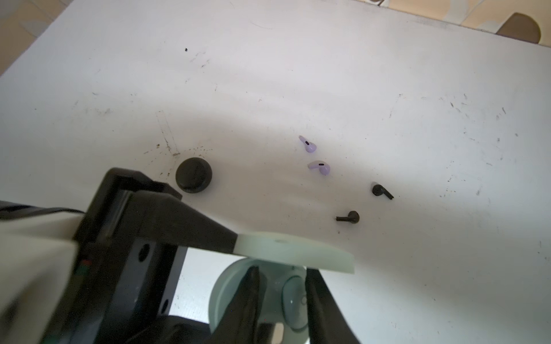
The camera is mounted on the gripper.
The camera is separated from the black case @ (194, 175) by 10.6 inches.
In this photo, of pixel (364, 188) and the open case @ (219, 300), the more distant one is pixel (364, 188).
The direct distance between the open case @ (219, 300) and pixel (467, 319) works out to 13.1 inches.
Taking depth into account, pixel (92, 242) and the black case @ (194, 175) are 7.4 inches apart.
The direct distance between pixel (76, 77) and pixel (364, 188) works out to 20.5 inches.
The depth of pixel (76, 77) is 13.3 inches.
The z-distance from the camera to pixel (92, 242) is 3.5 inches.
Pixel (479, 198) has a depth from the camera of 11.8 inches.
